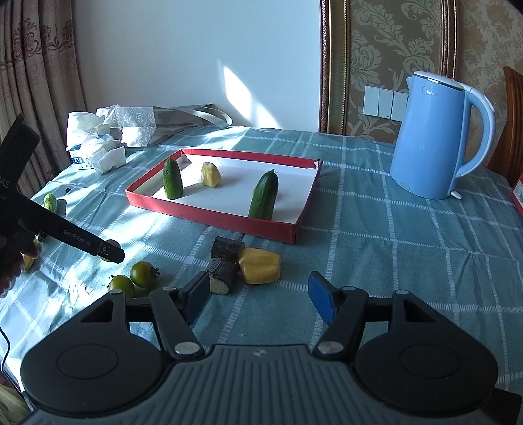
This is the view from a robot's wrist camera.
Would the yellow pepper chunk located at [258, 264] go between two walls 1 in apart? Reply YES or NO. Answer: NO
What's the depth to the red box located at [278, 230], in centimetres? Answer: around 31.6 cm
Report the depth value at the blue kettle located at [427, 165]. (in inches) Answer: around 14.4 in
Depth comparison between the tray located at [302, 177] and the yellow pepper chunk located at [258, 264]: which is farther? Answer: the tray
